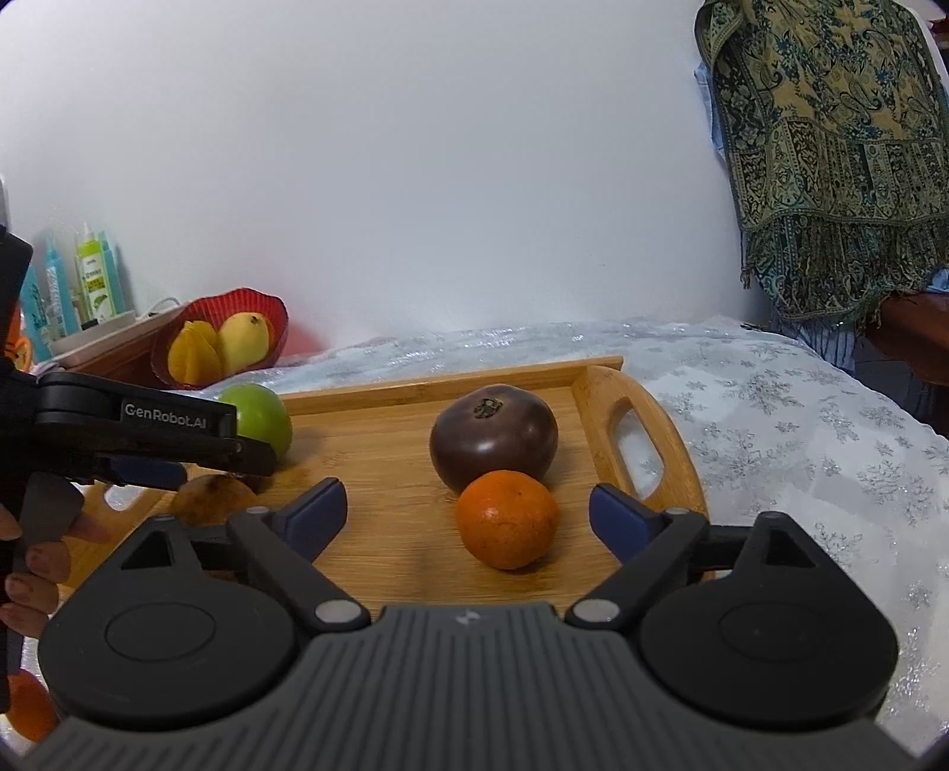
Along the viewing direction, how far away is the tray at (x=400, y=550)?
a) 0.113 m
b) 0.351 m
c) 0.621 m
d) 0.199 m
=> d
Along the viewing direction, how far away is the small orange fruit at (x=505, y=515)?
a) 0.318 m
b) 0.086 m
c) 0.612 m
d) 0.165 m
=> d
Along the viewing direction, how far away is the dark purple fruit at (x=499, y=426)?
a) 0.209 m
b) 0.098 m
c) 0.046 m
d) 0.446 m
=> a
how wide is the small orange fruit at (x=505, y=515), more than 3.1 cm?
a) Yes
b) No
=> a
